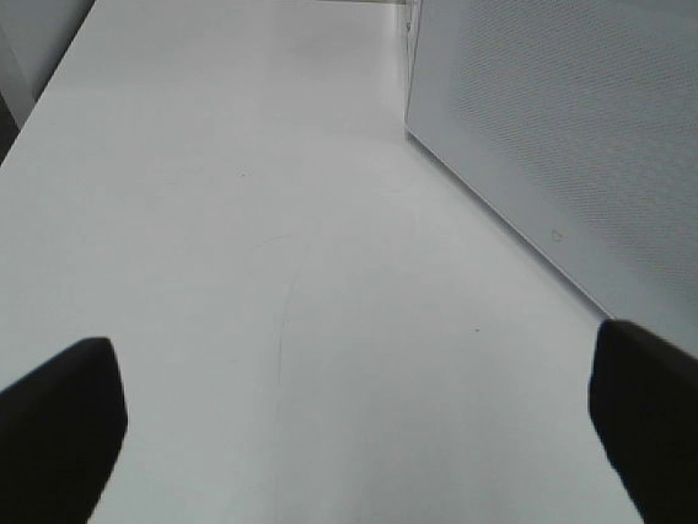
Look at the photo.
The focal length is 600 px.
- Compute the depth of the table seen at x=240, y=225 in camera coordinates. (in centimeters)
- around 47.3 centimeters
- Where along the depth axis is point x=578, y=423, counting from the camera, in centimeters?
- around 37.9 centimeters
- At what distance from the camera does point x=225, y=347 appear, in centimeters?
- around 40.6 centimeters
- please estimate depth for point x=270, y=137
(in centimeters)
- around 53.8 centimeters
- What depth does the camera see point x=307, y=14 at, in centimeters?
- around 66.9 centimeters
